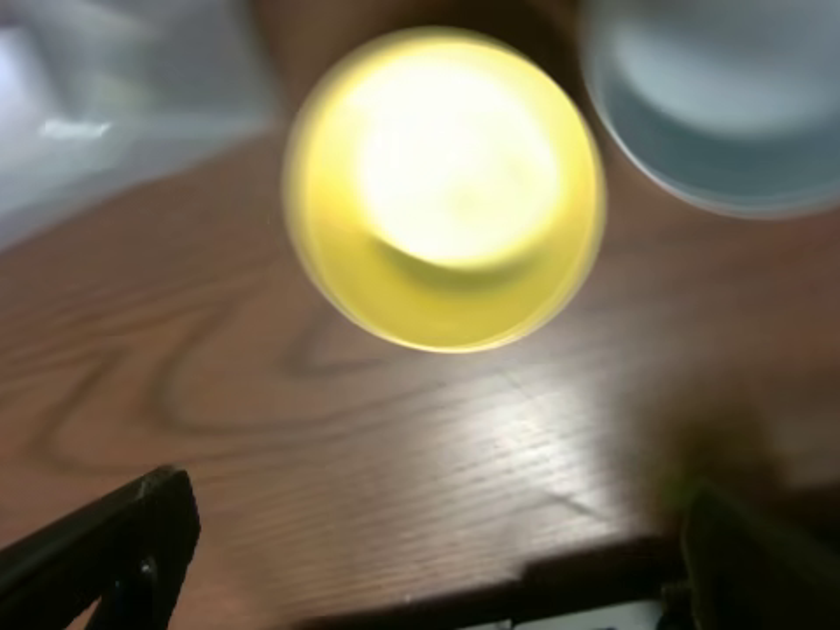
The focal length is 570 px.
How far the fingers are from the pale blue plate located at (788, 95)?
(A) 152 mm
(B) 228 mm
B
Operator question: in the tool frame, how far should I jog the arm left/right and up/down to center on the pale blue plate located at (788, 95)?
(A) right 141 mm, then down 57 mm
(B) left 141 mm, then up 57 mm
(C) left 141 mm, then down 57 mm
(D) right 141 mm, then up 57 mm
D
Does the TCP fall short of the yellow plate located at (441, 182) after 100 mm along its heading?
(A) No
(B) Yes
B
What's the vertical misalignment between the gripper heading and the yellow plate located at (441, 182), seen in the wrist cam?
up 17 mm
